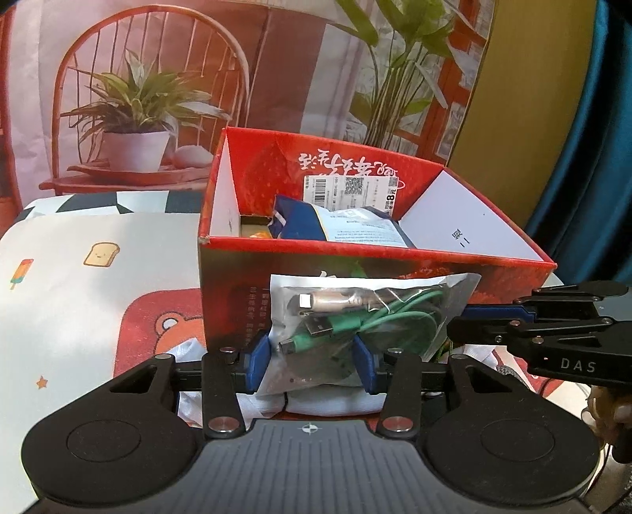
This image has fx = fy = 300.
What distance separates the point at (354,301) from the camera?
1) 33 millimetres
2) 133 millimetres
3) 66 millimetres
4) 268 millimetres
2

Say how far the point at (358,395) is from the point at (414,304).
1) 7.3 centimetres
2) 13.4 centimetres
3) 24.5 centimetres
1

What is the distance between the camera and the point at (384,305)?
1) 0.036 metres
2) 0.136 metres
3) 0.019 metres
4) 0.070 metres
2

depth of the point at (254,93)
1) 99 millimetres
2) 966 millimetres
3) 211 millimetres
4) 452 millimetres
4

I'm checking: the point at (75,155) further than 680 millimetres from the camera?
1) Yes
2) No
2

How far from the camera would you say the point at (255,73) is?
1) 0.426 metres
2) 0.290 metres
1

